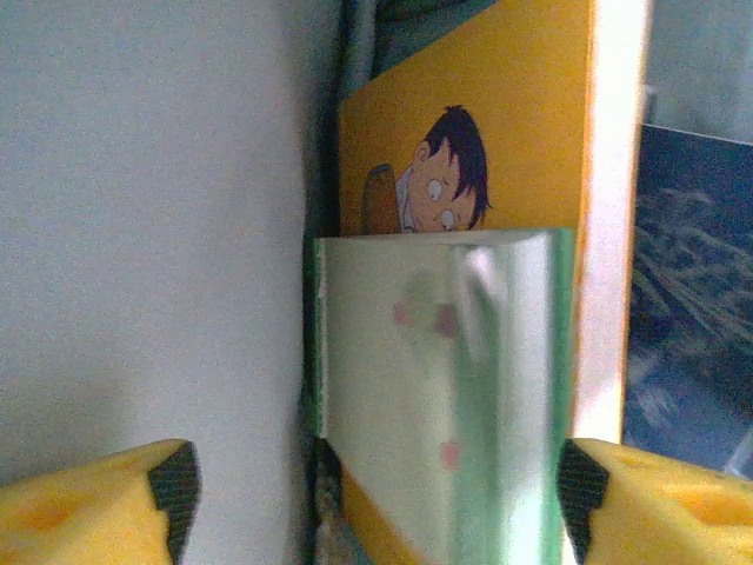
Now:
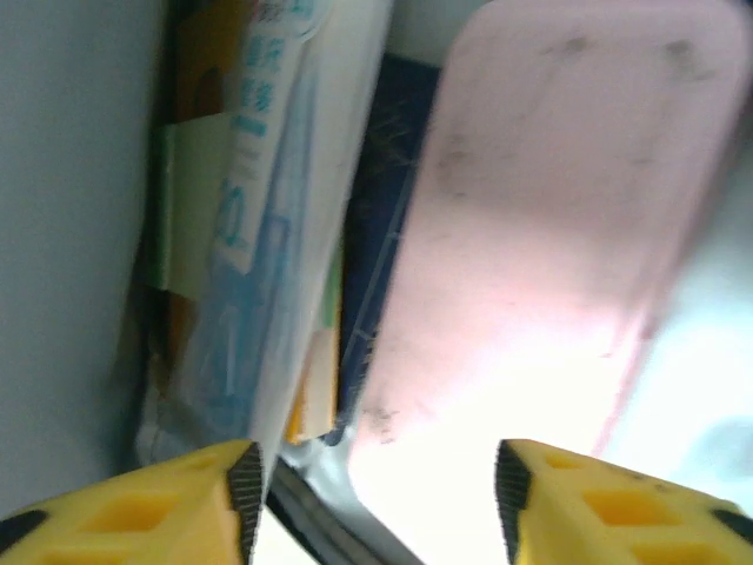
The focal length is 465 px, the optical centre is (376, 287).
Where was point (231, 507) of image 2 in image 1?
on the gripper
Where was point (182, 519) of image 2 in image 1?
on the gripper
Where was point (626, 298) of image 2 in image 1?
out of view
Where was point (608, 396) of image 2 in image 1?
out of view
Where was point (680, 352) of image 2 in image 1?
out of view
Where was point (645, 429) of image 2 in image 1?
out of view
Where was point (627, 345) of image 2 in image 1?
out of view
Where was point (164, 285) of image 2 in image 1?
[320, 434]
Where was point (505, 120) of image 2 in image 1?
out of view
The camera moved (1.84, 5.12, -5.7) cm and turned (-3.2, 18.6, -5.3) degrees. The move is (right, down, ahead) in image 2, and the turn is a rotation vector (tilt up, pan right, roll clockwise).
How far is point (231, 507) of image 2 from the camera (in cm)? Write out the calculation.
Same point in image 1: it moves with the camera, so can't triangulate
Depth ≈ 7.6 cm
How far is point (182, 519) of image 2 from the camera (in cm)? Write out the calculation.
Same point in image 1: it moves with the camera, so can't triangulate
Depth ≈ 6.2 cm
